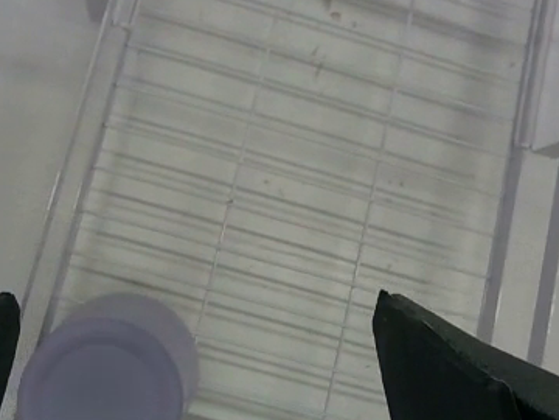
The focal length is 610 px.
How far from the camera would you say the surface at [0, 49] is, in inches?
15.8 inches
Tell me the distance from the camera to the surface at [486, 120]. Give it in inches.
18.0 inches
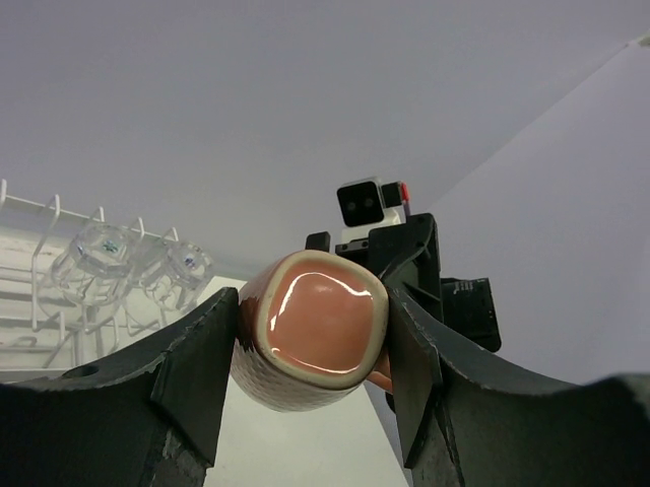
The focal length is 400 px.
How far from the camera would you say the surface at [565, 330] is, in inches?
31.5 inches
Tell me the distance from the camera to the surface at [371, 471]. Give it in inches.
31.5 inches
